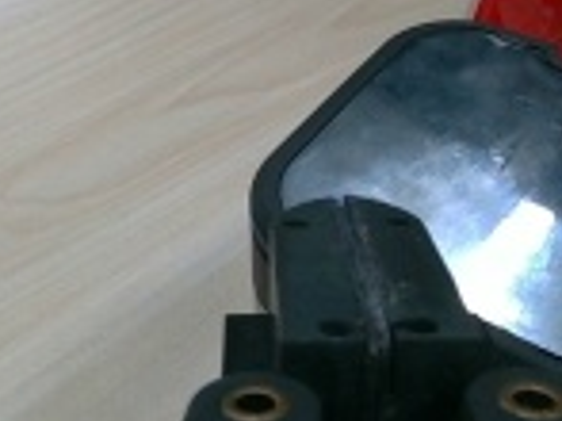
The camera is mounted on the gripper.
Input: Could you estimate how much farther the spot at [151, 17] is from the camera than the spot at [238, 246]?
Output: 0.09 metres
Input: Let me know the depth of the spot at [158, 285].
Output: 0.24 metres
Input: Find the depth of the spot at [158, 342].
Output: 0.22 metres
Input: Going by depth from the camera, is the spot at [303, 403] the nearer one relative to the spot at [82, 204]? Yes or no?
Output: yes
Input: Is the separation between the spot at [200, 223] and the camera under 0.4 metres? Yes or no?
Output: yes
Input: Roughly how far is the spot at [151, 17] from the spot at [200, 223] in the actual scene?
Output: 0.13 metres
